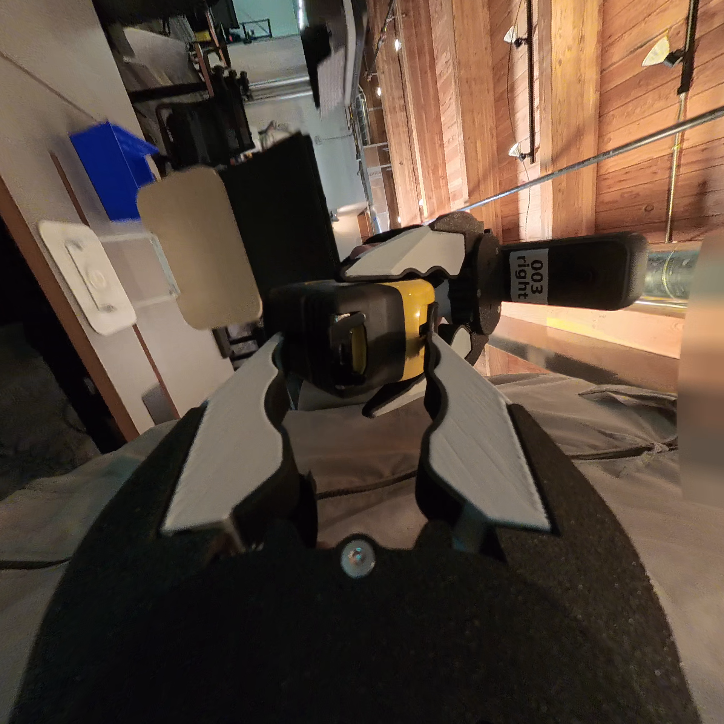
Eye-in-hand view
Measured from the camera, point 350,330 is 0.13 m away.
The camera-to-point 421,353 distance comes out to 0.15 m.
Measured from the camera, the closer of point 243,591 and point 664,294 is point 243,591.
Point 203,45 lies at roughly 4.03 m from the camera.
